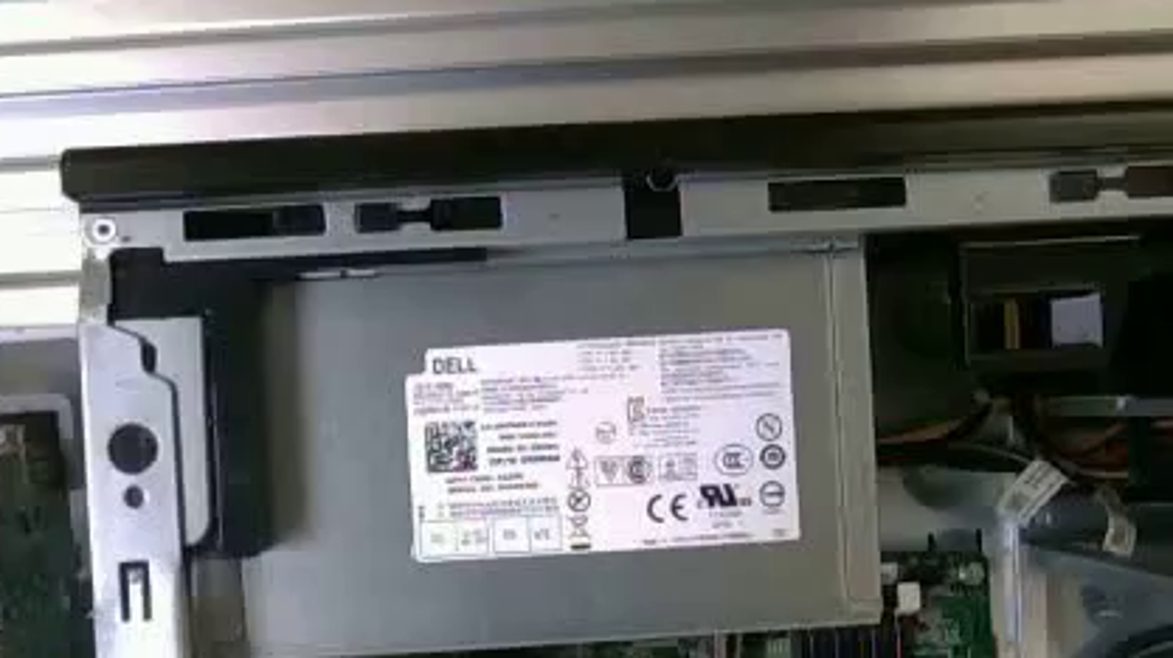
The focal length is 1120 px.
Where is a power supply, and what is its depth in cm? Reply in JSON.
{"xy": [566, 448], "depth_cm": 22.3}
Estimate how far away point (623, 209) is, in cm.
21.3
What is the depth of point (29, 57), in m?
0.376
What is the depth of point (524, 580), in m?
0.223
